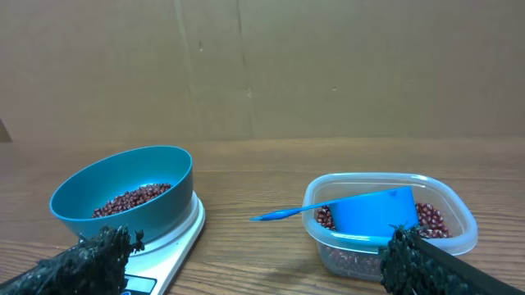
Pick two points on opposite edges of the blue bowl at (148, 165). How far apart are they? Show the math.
True size ~ 16.3 cm
Edge pixels: (53, 194), (191, 194)
Size in the image = 191 - 53 = 138 px
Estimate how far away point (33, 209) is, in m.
0.48
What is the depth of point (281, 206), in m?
0.41
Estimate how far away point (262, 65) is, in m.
0.58
